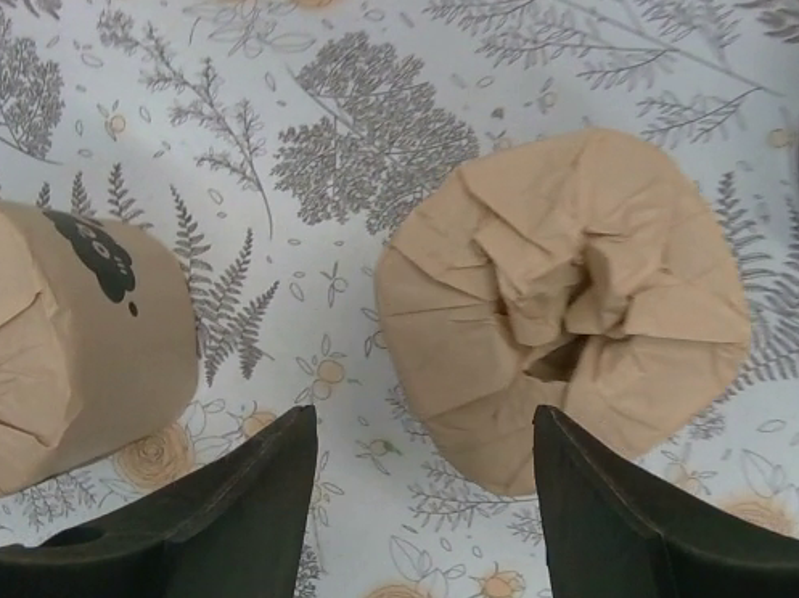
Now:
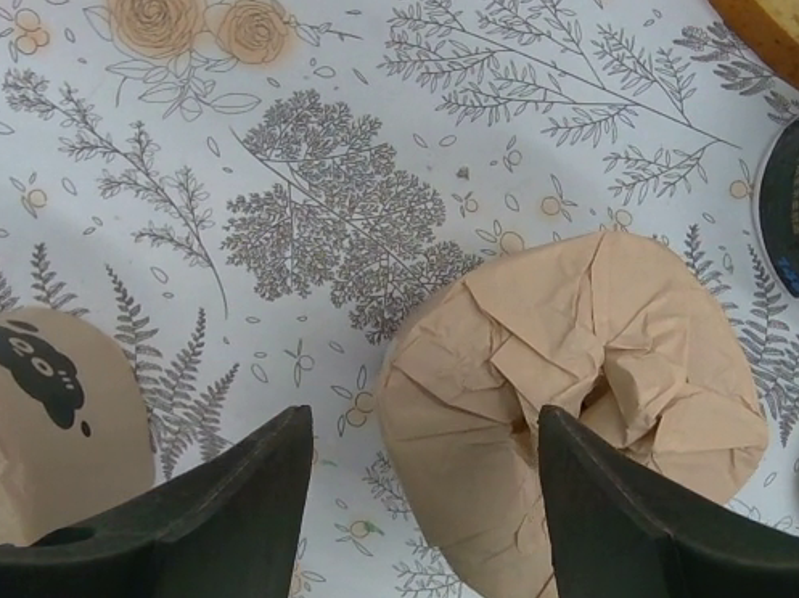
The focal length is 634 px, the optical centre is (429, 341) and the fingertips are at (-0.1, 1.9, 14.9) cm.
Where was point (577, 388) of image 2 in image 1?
[554, 266]
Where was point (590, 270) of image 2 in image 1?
[577, 162]
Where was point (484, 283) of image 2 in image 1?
[477, 171]
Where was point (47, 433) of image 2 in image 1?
[98, 302]
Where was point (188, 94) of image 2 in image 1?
[252, 33]
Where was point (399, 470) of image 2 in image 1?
[392, 349]
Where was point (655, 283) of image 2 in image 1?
[641, 178]
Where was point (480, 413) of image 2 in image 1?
[465, 290]
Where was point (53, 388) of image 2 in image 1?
[108, 267]
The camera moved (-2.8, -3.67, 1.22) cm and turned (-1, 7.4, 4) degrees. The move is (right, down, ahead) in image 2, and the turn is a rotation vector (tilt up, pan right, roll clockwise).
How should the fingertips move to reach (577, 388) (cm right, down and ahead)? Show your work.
In image 1: (554, 266)
Lens distortion: small
Corrected for the turn = (554, 266) rotated by (1, -7.4, -4) degrees = (465, 250)
Disparity in y = 250 - 388 = -138 px
Pixels from centre = 250 - 341 = -91 px
Depth = (focal length * move down - pixels from centre * move ahead) / disparity = (634 * (-3.67) - (-91) * 1.22) / (-138) = (-2326.78 - (-111.02)) / (-138) = -2215.76 / (-138) = 16.1 cm
Right of the camera = (x - centre x) * depth / focal length = (577 - 429) * 16.1 / 634 = 3.8 cm
Down from the camera = (y - centre y) * depth / focal length = (388 - 341) * 16.1 / 634 = 1.2 cm
From the fingertips = (right, down, depth) - fingertips = (3.8, 1.2, 16.1) - (-0.1, 1.9, 14.9) = (3.9, -0.7, 1.2) cm
Between the fingers? maybe
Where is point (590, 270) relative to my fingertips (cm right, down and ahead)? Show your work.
In image 1: (577, 162)
Lens distortion: small
Corrected for the turn = (577, 162) rotated by (1, -7.4, -4) degrees = (480, 147)
Disparity in y = 147 - 270 = -123 px
Pixels from centre = 147 - 341 = -194 px
Depth = (focal length * move down - pixels from centre * move ahead) / disparity = (634 * (-3.67) - (-194) * 1.22) / (-123) = (-2326.78 - (-236.68)) / (-123) = -2090.1 / (-123) = 17.0 cm
Right of the camera = (x - centre x) * depth / focal length = (590 - 429) * 17.0 / 634 = 4.3 cm
Down from the camera = (y - centre y) * depth / focal length = (270 - 341) * 17.0 / 634 = -1.9 cm
From the fingertips = (right, down, depth) - fingertips = (4.3, -1.9, 17.0) - (-0.1, 1.9, 14.9) = (4.4, -3.8, 2.1) cm
Between the fingers? no
